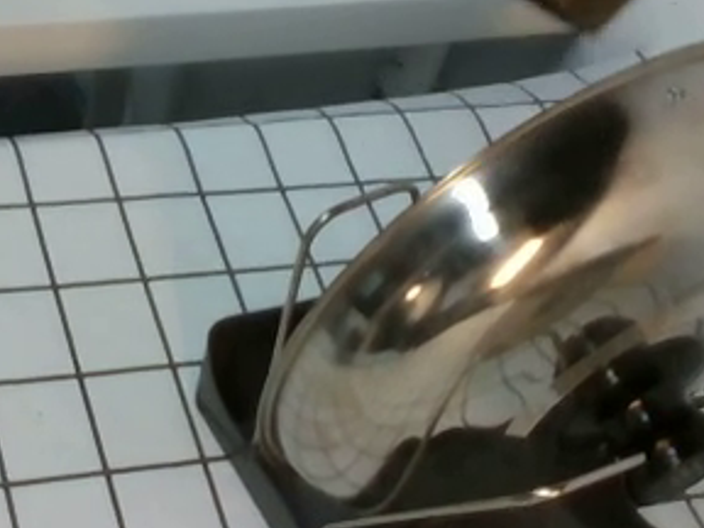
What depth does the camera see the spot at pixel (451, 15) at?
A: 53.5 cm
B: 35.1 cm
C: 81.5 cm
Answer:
C: 81.5 cm
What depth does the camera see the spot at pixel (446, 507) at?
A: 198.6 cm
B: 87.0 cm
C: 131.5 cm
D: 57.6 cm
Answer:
D: 57.6 cm
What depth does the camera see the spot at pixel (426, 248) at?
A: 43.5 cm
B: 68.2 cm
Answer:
A: 43.5 cm
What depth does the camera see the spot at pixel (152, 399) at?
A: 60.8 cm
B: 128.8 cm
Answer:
A: 60.8 cm
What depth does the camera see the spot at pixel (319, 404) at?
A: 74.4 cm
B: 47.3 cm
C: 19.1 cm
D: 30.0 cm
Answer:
B: 47.3 cm
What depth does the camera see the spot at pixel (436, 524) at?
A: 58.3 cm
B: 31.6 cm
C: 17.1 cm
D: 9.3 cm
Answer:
A: 58.3 cm
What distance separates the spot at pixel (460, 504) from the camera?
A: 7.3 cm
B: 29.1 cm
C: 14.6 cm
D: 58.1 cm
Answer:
D: 58.1 cm
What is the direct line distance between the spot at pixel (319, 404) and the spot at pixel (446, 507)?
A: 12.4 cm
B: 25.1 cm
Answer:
A: 12.4 cm
